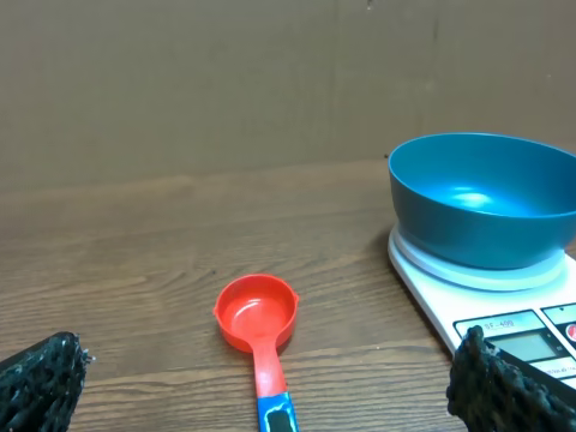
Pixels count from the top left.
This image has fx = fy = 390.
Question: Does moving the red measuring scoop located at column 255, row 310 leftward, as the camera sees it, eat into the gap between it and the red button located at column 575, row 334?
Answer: no

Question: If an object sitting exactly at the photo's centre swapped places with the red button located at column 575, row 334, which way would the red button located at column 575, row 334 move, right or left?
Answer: left

